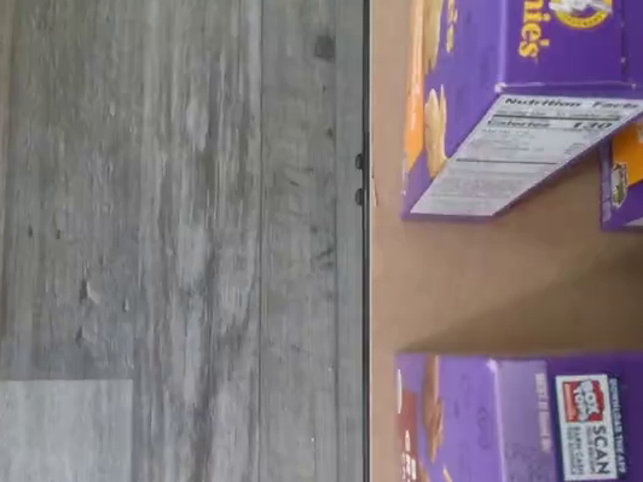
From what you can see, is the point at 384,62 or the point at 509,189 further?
the point at 384,62

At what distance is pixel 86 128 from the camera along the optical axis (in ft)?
1.516

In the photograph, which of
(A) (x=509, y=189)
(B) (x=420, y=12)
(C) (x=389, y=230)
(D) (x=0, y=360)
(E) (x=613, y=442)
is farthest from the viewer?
(D) (x=0, y=360)

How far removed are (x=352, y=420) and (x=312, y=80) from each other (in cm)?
21.6

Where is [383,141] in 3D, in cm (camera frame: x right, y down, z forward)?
(3.4, -5.4, 39.6)

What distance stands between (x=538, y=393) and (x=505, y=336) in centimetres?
20.9

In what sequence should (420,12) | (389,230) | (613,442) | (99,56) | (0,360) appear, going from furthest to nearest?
(99,56) > (0,360) > (389,230) > (420,12) > (613,442)

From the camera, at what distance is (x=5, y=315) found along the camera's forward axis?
445 millimetres

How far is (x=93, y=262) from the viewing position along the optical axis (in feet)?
1.477

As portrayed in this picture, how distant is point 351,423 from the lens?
44.1cm

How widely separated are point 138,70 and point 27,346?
184mm

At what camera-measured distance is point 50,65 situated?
1.533ft

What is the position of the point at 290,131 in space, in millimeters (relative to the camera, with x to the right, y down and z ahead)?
(-20, -70, 465)

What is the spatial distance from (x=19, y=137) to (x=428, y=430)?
0.327 meters

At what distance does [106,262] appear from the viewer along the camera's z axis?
0.450 metres

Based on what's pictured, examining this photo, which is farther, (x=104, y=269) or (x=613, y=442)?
(x=104, y=269)

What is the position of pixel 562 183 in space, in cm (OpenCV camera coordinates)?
(12.8, -3.1, 38.9)

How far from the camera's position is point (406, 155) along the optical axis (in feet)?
1.182

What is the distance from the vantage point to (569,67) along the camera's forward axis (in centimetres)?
19.1

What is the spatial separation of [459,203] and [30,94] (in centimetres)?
28.6

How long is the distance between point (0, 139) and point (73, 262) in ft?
0.296

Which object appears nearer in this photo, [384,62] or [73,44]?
[384,62]

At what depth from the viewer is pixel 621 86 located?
0.191m
